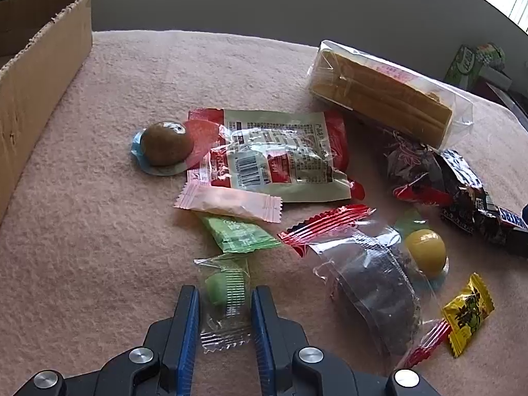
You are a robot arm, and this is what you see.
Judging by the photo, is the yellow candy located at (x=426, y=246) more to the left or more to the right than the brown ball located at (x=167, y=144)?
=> right
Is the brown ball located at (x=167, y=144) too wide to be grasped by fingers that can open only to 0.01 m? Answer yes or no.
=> yes
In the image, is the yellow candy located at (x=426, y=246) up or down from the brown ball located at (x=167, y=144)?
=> down
